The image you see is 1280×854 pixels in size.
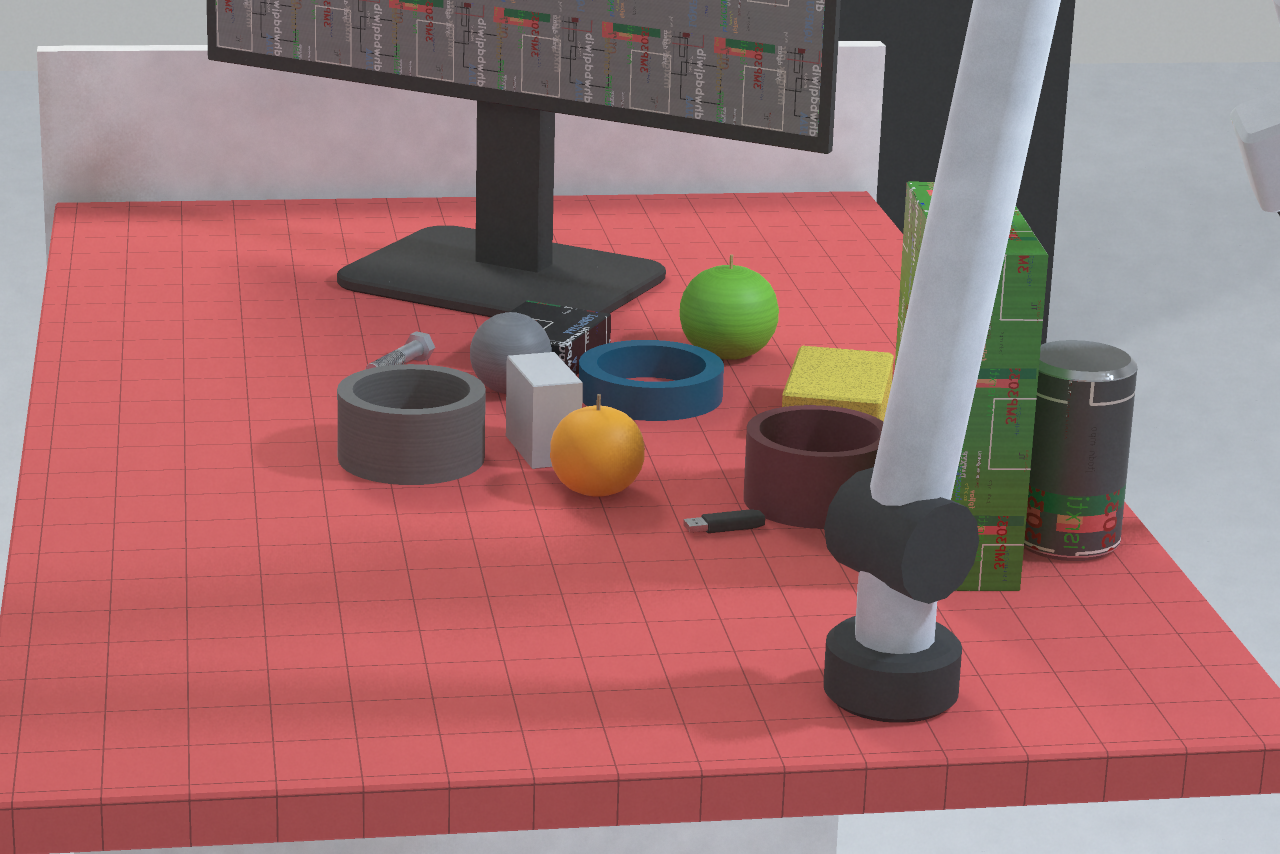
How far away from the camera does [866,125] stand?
2.46 m

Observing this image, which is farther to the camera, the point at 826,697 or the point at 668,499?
the point at 668,499

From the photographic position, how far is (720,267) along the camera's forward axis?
203.1cm

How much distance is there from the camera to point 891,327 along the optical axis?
2.12 m

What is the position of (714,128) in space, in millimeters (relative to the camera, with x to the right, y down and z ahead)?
(55, -219, 2074)

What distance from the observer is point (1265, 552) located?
12.876 feet

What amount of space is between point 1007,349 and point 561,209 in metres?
0.84

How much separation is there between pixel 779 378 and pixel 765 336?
35 mm

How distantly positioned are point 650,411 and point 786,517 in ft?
0.65

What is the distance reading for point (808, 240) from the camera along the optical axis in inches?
91.68

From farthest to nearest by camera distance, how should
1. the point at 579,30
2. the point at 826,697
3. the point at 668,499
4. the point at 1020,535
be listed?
the point at 579,30
the point at 668,499
the point at 1020,535
the point at 826,697

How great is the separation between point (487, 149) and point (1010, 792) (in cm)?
86.9

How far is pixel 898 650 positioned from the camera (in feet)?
4.92

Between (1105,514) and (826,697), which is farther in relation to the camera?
(1105,514)

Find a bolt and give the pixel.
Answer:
(408, 352)

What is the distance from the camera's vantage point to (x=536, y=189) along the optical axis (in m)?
2.17

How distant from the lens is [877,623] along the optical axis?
149.7 cm

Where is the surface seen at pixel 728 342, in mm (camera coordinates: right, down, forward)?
(63, -60, 2012)
